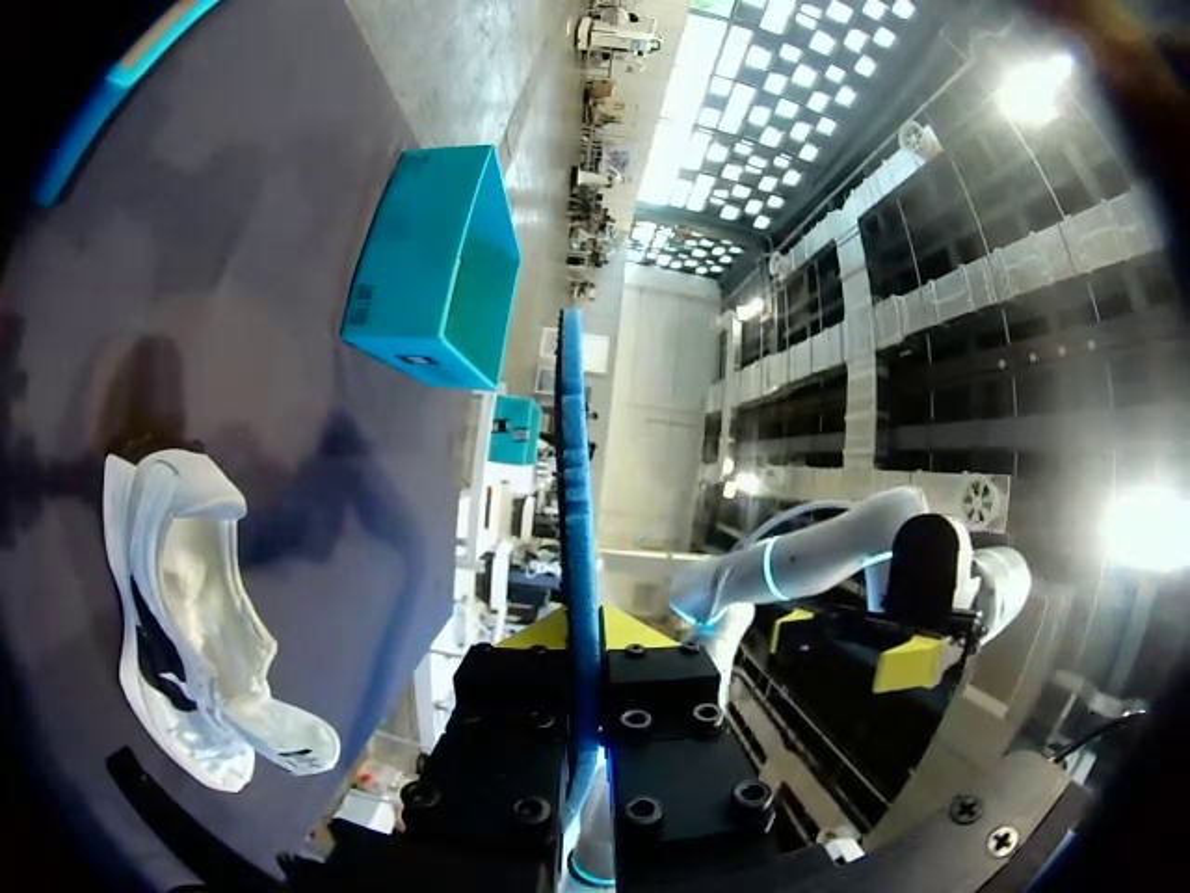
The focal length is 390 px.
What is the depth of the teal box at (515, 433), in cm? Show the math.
True span ~ 28.8 cm
Opposite edges: (511, 464), (521, 396)
Apparent span = sqrt((521 - 511)**2 + (464 - 396)**2) = 69 px
Distance from the camera = focal length * true span / apparent span = 390 * 28.8 / 69 = 162.8 cm
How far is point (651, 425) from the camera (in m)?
7.43
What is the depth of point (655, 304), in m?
7.50
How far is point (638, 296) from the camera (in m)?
7.48
